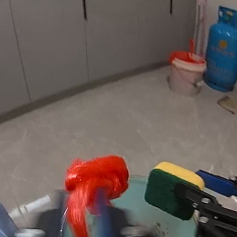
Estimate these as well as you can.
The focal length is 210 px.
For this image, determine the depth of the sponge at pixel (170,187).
220 millimeters
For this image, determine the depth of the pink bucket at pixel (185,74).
1294 millimeters
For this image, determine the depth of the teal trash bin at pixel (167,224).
349 millimeters
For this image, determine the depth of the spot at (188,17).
1672 millimeters
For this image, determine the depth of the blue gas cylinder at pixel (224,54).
1353 millimeters
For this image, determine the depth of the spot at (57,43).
1051 millimeters
